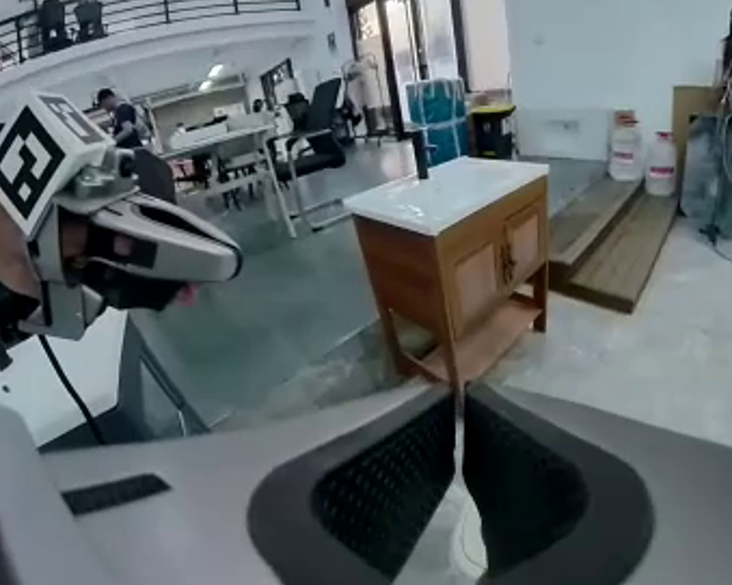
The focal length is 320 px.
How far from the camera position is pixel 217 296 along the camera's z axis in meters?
1.792

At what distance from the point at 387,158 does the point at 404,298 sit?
3.454 m

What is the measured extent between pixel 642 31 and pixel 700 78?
0.649 metres

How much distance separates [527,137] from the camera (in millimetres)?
2833

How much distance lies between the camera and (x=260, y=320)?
4.927 ft

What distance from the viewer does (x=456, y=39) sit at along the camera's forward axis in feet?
10.865

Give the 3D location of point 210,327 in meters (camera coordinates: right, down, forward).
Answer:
(-0.715, 0.169, 1.545)

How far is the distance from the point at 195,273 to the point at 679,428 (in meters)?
1.320

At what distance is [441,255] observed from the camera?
0.774 metres

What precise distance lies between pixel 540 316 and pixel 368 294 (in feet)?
2.498

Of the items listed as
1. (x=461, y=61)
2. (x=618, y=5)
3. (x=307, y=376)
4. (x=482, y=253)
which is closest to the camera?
(x=482, y=253)

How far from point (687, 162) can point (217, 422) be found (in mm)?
2964

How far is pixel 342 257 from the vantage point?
1.821m

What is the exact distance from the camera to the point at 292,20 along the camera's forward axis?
5465mm

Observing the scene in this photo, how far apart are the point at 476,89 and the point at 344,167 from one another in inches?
78.15

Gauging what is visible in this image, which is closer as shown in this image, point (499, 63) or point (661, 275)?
point (661, 275)

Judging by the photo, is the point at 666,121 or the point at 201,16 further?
the point at 201,16

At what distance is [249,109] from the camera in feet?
31.489

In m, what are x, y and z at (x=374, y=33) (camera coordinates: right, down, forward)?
(-0.104, -4.260, 4.517)

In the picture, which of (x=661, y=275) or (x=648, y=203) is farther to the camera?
(x=648, y=203)

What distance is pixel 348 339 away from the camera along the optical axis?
4.083 feet

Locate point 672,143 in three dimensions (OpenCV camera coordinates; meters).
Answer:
(2.284, -1.081, 1.596)

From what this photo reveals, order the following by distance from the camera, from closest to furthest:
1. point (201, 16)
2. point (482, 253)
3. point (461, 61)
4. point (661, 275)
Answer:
point (482, 253) < point (661, 275) < point (461, 61) < point (201, 16)
